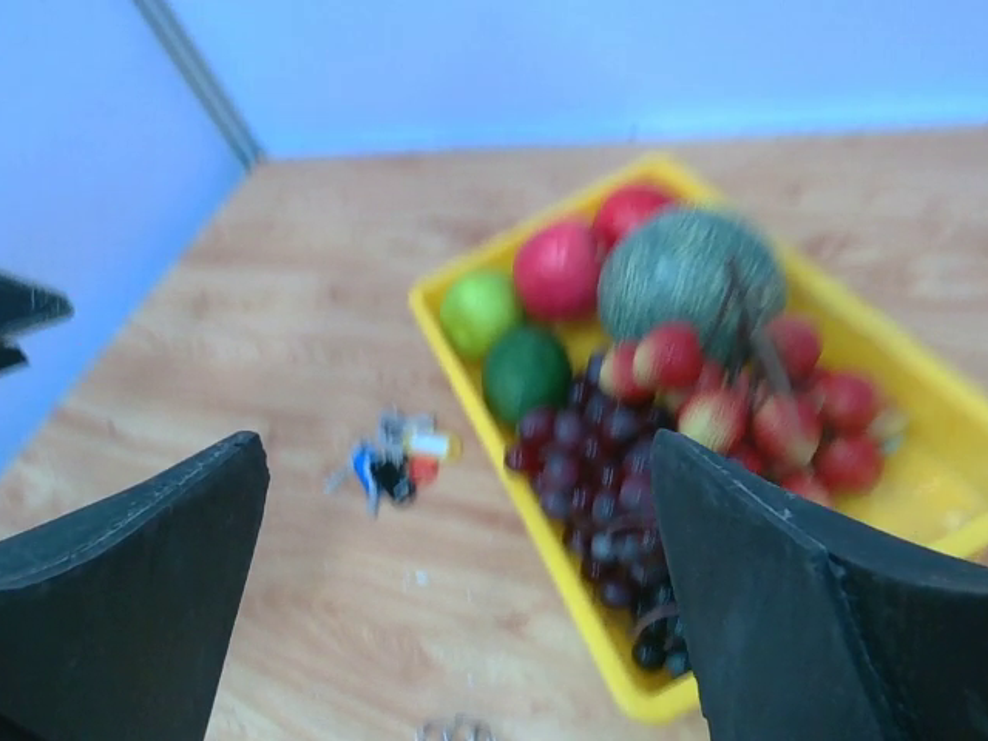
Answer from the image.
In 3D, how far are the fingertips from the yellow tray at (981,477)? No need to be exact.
Distance is 360 mm.
